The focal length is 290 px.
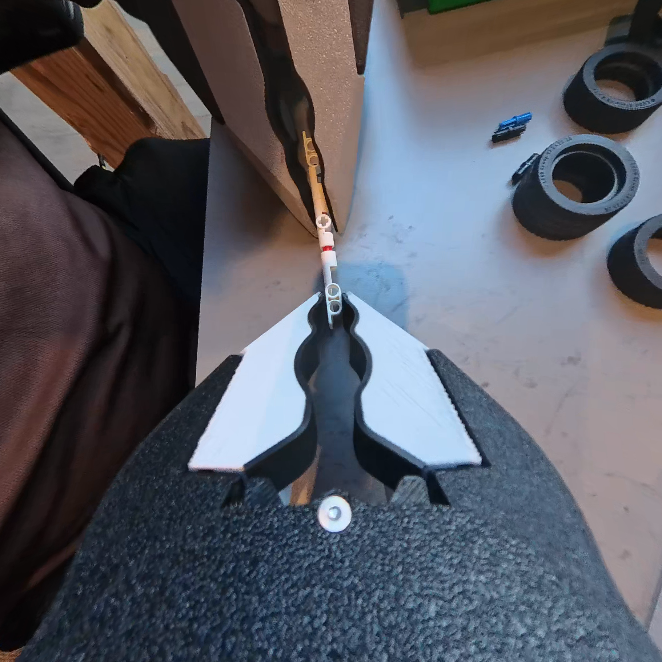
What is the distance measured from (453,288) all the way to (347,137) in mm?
86

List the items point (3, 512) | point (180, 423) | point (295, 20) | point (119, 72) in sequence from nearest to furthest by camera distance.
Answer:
point (180, 423) → point (295, 20) → point (3, 512) → point (119, 72)

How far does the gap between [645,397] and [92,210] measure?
37.8 cm

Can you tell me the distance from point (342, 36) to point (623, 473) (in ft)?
0.682

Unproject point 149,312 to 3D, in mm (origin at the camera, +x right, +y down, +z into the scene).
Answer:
(-148, -16, 243)

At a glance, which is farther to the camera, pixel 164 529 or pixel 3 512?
pixel 3 512

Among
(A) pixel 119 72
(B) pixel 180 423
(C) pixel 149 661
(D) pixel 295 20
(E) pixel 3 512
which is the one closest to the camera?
(C) pixel 149 661

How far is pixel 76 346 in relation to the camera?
184 millimetres

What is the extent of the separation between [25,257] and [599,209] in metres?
0.300

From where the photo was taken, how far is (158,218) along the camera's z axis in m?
0.293

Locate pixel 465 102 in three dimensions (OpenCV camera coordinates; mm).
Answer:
(79, -134, 167)

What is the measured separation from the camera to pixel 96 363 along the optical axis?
0.196 m

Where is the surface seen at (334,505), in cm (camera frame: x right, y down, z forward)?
(0.1, 3.5, 6.0)

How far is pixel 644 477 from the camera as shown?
0.121 m

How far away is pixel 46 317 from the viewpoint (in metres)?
0.175

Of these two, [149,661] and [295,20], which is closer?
[149,661]

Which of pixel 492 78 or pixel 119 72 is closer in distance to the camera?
pixel 492 78

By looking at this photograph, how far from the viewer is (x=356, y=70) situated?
0.112m

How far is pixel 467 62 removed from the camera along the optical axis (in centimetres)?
17.2

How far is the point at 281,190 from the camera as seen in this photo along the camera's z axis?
0.143m

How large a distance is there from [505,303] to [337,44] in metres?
0.131

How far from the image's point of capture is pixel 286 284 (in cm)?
16.0

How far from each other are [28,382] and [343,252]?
0.611 ft
